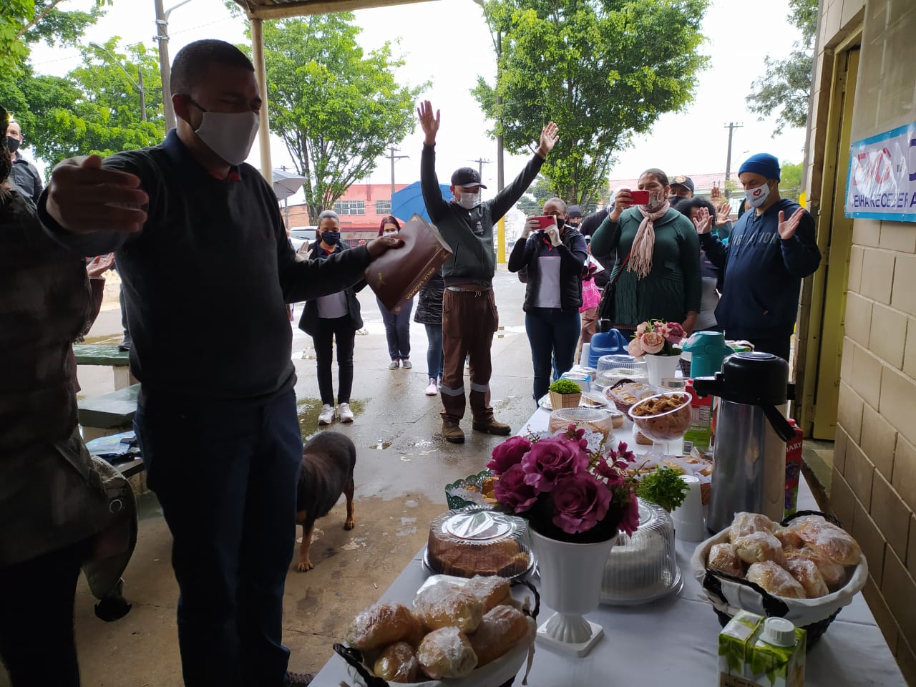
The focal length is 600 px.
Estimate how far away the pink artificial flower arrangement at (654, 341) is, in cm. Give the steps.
Edge pixels: (630, 340), (686, 337)
Real size ≈ 23.3 cm
Size in the image = √((686 − 630)² + (340 − 337)²) = 56 px
Depth = focal length × real size ÷ size in the image = 600 × 23.3 ÷ 56 = 249.6 cm
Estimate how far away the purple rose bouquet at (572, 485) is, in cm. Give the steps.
Edge pixels: (494, 485), (636, 485)
Real size ≈ 22.5 cm
Size in the image = 636 − 494 = 142 px
Depth = focal length × real size ÷ size in the image = 600 × 22.5 ÷ 142 = 95.1 cm
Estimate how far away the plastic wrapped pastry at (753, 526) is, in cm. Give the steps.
Edge pixels: (729, 535), (778, 523)
Real size ≈ 9.3 cm
Size in the image = √((778 − 729)² + (535 − 523)²) = 50 px
Depth = focal length × real size ÷ size in the image = 600 × 9.3 ÷ 50 = 111.6 cm
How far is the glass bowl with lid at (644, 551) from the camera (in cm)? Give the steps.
Edge pixels: (640, 499), (640, 605)
Real size ≈ 20.2 cm
Size in the image = 605 − 499 = 106 px
Depth = focal length × real size ÷ size in the image = 600 × 20.2 ÷ 106 = 114.3 cm
